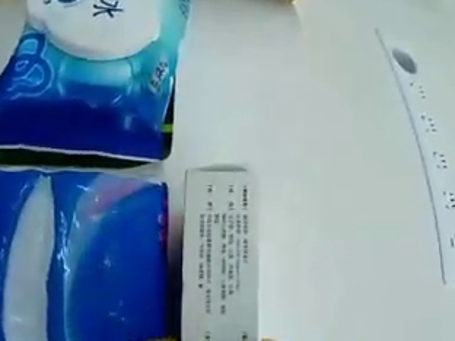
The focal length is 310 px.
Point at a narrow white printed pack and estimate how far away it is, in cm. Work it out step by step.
Position in the image: (218, 260)
Edge pixels: (181, 314), (257, 315)
Size in the image = sqrt((257 - 181)^2 + (315 - 314)^2) = 76 px
Real size ≈ 2.8 cm
Distance from the camera = focal length * real size / size in the image = 310 * 2.8 / 76 = 11.4 cm
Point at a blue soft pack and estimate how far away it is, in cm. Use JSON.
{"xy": [67, 289], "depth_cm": 9.4}
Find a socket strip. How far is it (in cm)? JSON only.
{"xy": [425, 150], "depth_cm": 25.6}
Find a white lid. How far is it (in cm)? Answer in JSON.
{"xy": [96, 48], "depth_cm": 11.4}
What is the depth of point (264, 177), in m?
0.196
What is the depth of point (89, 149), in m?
0.142
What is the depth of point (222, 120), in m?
0.199
